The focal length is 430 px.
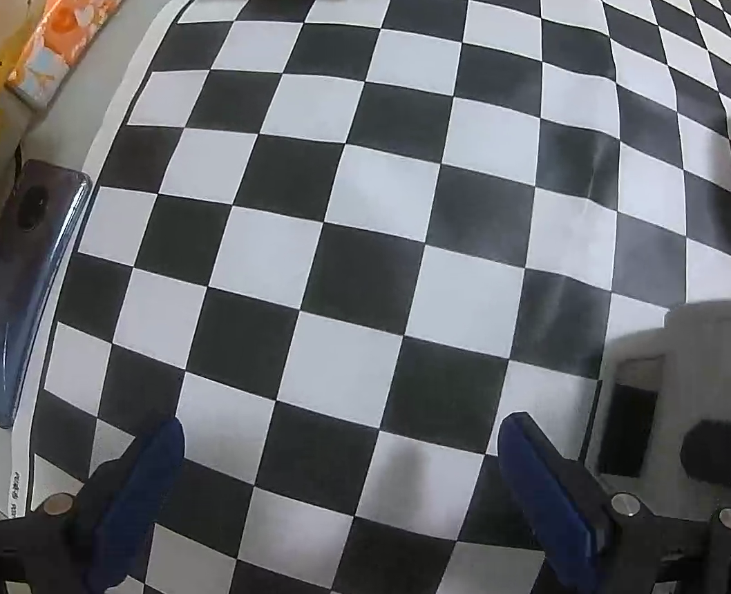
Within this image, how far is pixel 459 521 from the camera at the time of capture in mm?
157

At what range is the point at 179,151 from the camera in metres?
0.197

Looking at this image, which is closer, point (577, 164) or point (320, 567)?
point (320, 567)

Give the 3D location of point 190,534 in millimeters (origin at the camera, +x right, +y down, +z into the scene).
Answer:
(-80, 111, 163)

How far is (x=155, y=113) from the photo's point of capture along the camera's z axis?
20.3 centimetres

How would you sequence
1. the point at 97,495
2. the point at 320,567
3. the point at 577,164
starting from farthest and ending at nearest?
1. the point at 577,164
2. the point at 320,567
3. the point at 97,495

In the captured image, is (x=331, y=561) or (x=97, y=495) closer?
(x=97, y=495)

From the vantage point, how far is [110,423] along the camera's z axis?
0.576ft

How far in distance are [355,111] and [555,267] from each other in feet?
0.387

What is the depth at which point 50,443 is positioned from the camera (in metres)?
0.176

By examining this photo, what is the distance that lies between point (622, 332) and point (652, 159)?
95mm

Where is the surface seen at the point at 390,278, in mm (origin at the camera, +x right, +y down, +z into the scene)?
(11, -8, 177)

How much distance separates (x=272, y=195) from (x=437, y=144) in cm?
8.0

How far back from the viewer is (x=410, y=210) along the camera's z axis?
7.15 inches

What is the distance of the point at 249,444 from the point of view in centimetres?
16.9

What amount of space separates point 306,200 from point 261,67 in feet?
0.289

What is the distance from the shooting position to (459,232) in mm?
178

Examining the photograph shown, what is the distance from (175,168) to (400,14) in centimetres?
15.1

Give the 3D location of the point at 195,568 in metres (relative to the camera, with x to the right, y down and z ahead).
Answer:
(-0.079, 0.130, 0.160)

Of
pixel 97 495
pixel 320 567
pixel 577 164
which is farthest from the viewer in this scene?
pixel 577 164

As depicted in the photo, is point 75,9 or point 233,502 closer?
point 233,502

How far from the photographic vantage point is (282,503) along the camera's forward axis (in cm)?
16.4

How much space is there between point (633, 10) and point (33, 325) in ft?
1.398
